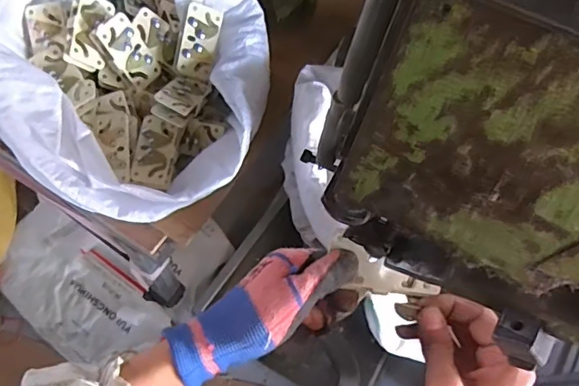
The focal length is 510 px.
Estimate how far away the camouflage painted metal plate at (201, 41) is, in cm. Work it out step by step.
Edges: (206, 5), (190, 79)
True size ≈ 8.5 cm
Size in pixels = sqrt((206 - 190)^2 + (79 - 5)^2) = 76 px
Depth = focal length * true size / size in pixels = 510 * 8.5 / 76 = 57.0 cm
